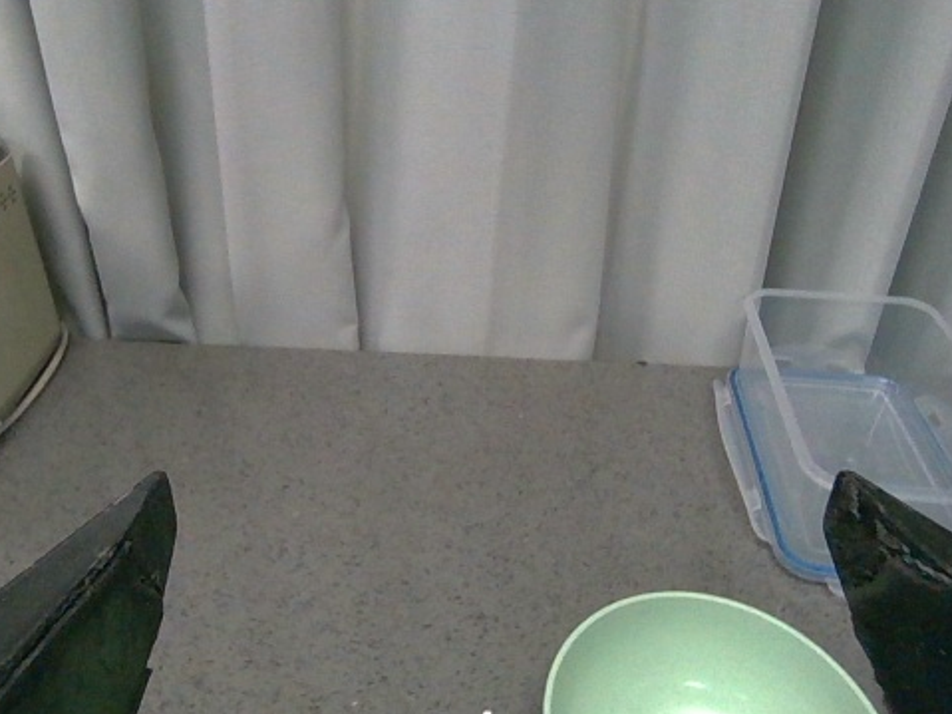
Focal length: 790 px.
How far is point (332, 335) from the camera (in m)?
0.643
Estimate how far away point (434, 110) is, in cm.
54.5
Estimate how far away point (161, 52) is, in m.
0.558
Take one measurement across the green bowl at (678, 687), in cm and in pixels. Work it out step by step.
Real span ~ 12.9 cm
Edge pixels: (547, 687), (857, 687)
Span in pixels = 857 - 547 = 310 px
